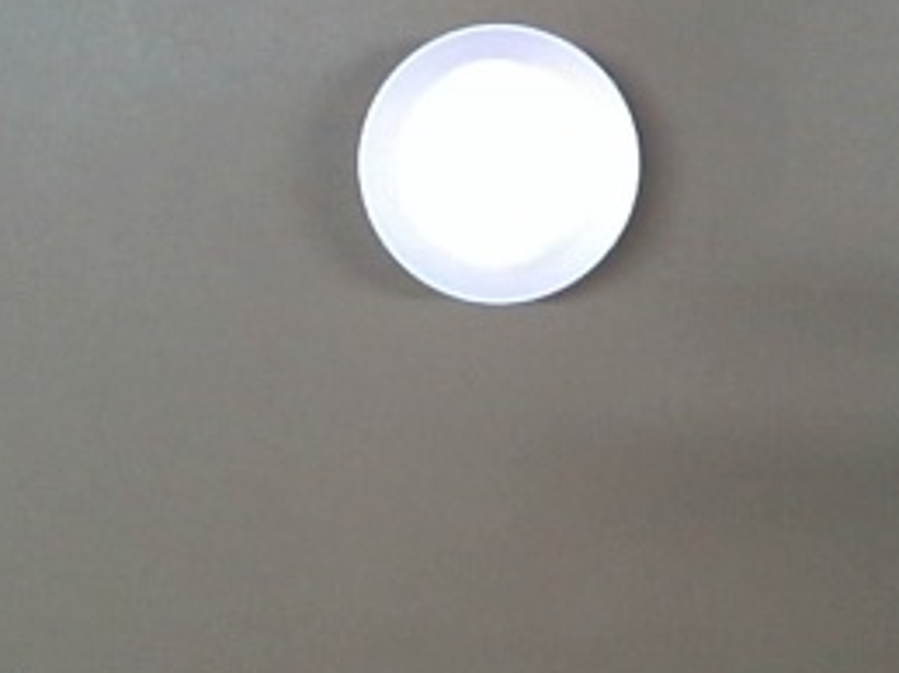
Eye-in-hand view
Check whether the width of the white bowl located at 494,140 is under 5.1 centimeters. True or false? -> false
